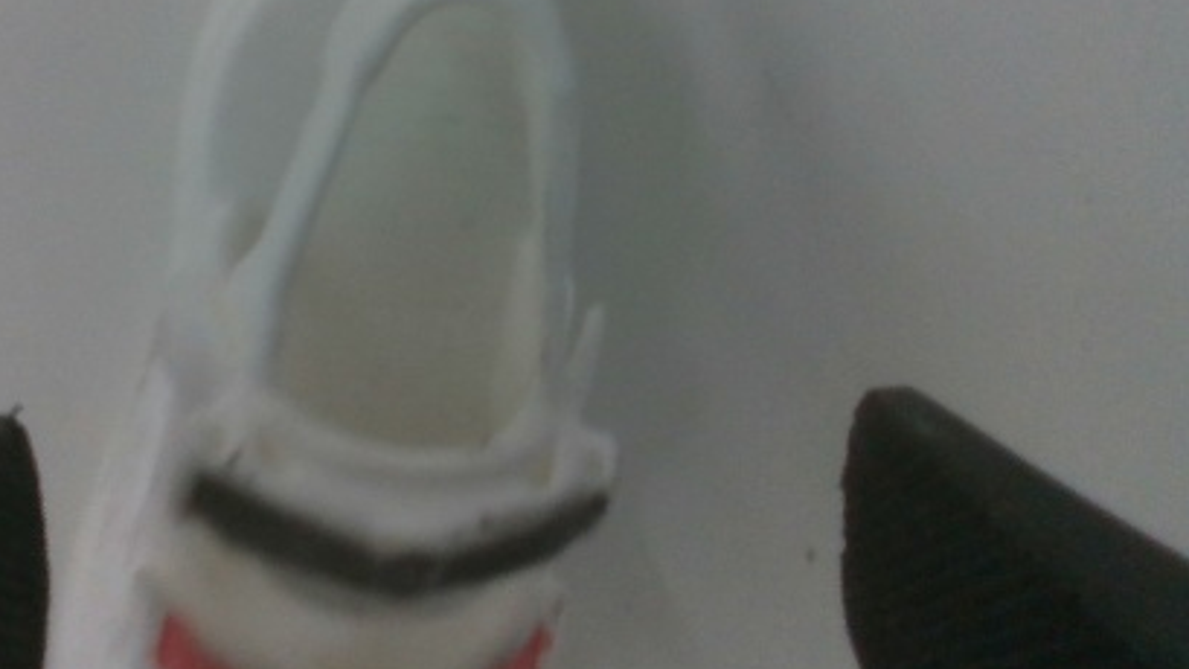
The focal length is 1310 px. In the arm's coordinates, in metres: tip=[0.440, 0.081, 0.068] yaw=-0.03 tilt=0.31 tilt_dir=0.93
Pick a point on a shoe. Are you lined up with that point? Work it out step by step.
Shoe: at (379, 338)
Where the gripper would land: (370, 339)
Error right in the picture ≈ 0.001 m
Error up in the picture ≈ 0.000 m
Picture right, in the arm's axes = (cos(yaw), sin(yaw)) = (cos(-0.03), sin(-0.03)) = (1.000, -0.030)
Picture up, in the arm's axes = (-sin(yaw), cos(yaw)) = (0.030, 1.000)
Move = error right × picture right + error up × picture up = 0.001 × (1.000, -0.030) + 0.000 × (0.030, 1.000) = (0.001, 0.000) m
Goal = tip + move = (0.440, 0.081) + (0.001, 0.000) = (0.441, 0.081) m
Distance to move = √(0.001² + 0.000²) = 0.001 m
Lined up (within 0.02 m)? 0.001 < 0.02, so yes
